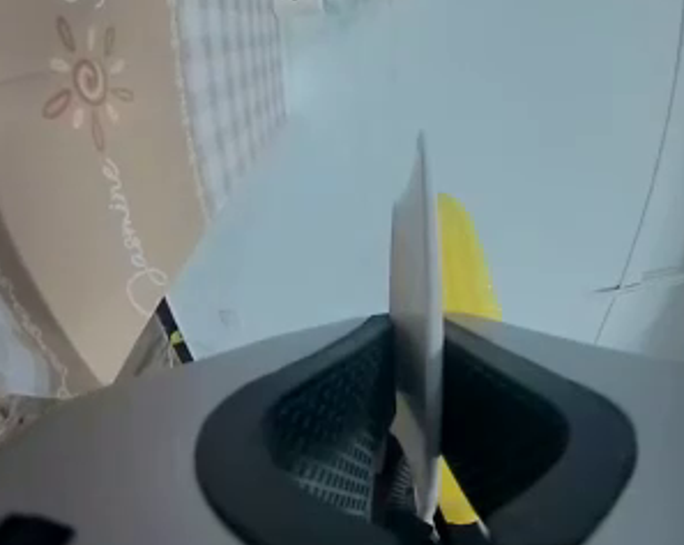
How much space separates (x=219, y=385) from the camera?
0.271 feet

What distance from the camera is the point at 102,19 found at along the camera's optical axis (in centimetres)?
23.6

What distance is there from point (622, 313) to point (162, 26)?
218.1 cm

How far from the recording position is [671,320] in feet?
5.457

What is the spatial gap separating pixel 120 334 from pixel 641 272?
6.446 ft

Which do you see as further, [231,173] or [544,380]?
[231,173]

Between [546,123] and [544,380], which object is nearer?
[544,380]

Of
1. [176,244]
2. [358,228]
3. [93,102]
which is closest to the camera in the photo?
[93,102]

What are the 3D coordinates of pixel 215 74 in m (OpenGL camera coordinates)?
(-0.211, 0.295, -0.477)

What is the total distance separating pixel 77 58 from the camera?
8.90 inches

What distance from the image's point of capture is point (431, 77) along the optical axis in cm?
89.3

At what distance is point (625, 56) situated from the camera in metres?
0.774

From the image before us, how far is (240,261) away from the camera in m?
1.380

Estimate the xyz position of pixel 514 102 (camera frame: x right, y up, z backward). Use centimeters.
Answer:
(55.1, 51.8, -92.1)

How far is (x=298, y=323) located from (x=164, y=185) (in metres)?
1.235

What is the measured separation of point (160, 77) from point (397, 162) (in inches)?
33.44

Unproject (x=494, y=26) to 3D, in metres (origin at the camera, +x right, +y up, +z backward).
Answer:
(0.443, 0.703, -0.775)

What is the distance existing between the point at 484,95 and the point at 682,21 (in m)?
0.863

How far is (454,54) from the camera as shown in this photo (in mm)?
841

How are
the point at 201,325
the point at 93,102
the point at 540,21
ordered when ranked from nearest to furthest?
the point at 93,102 → the point at 540,21 → the point at 201,325

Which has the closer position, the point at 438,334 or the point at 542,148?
the point at 438,334

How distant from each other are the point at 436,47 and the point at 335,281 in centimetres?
94.8

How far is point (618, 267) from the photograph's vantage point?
1366mm
